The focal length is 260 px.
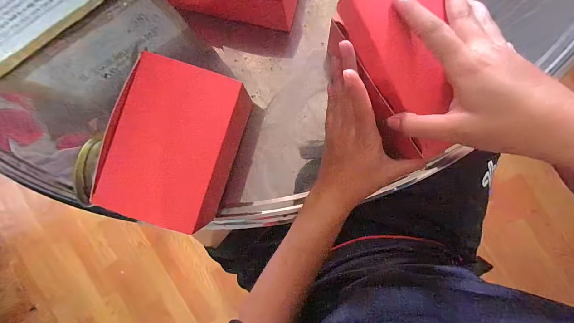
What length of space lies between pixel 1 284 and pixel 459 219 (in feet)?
6.004

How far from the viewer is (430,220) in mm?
420

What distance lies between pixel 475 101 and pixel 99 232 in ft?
4.570

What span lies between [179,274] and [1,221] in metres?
0.909

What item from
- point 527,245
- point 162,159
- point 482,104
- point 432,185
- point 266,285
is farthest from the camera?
point 527,245

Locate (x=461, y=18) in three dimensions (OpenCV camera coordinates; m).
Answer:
(0.134, -0.109, 0.203)

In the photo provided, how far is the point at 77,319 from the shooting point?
3.918 feet

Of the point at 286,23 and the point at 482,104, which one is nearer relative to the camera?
the point at 482,104

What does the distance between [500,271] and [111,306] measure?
1703 mm

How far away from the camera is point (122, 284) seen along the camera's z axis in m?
1.207

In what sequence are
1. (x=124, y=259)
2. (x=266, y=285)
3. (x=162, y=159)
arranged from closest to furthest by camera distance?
(x=162, y=159), (x=266, y=285), (x=124, y=259)

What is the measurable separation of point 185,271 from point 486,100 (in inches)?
50.23

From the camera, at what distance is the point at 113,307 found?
48.33 inches

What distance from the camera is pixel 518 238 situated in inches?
40.81

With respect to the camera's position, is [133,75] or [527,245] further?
[527,245]

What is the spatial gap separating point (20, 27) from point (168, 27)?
6.51 inches

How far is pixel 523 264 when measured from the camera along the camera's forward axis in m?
1.029

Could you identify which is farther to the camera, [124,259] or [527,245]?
[124,259]

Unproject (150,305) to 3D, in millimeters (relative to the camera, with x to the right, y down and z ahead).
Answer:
(-637, 673, 1238)

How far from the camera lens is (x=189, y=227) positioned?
0.783ft

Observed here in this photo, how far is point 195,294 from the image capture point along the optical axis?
3.928ft

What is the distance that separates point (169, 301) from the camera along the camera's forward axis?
47.56 inches

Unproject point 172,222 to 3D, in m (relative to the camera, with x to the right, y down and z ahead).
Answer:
(-0.102, 0.054, 0.238)
